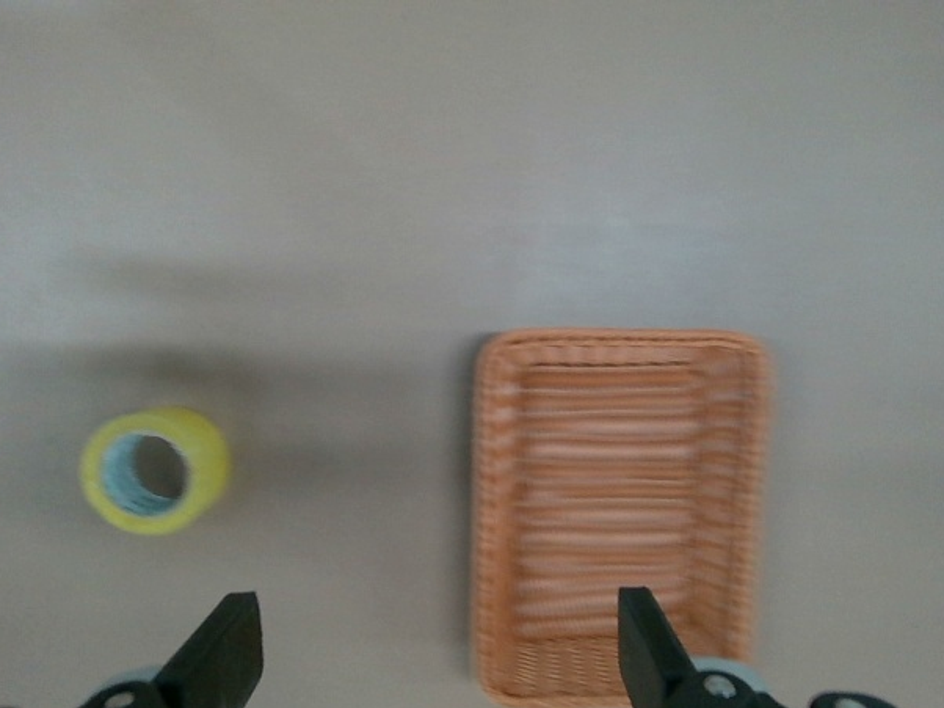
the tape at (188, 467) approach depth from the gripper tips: 35cm
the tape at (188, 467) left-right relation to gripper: left
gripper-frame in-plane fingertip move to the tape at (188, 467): 24cm left and 6cm down
